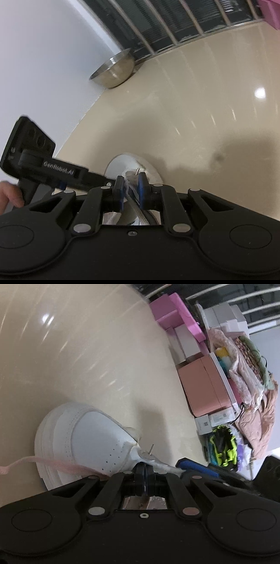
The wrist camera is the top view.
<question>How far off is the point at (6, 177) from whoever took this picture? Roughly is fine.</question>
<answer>18 inches</answer>
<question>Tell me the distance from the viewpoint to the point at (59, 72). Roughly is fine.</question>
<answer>26 inches</answer>
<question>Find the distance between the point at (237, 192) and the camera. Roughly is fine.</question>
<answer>7 inches</answer>
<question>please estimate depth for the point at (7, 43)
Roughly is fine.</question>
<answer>18 inches</answer>
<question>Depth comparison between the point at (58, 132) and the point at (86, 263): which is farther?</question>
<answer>The point at (58, 132)</answer>
